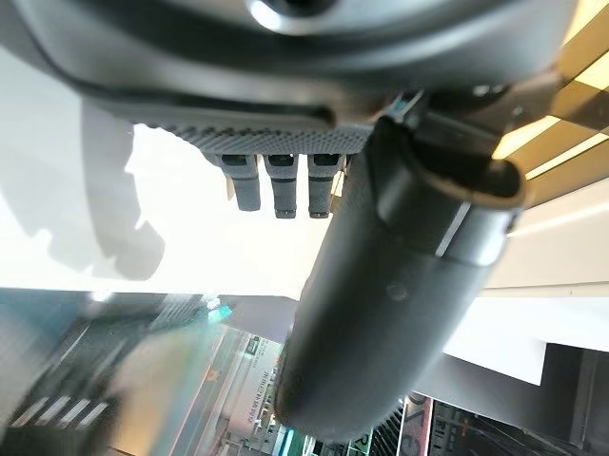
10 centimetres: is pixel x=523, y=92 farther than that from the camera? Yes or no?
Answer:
no
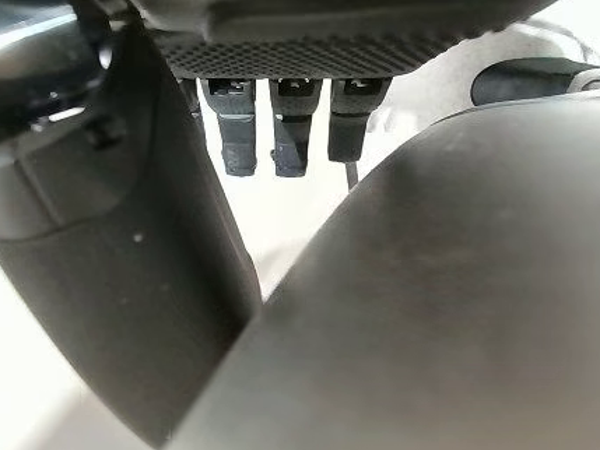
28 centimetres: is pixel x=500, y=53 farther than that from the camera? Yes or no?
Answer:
yes
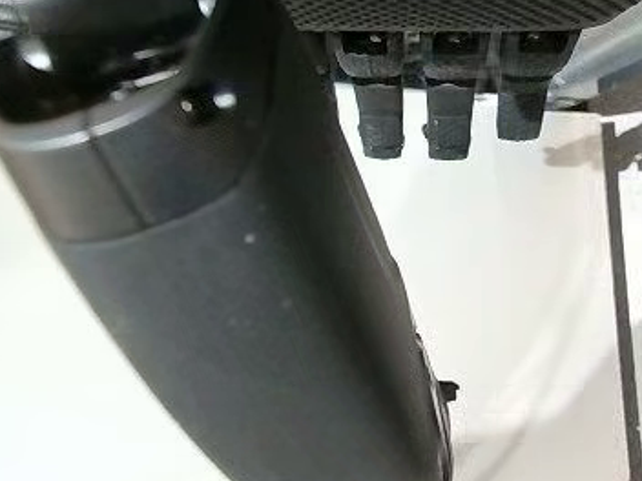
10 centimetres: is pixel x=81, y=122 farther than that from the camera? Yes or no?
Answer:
no
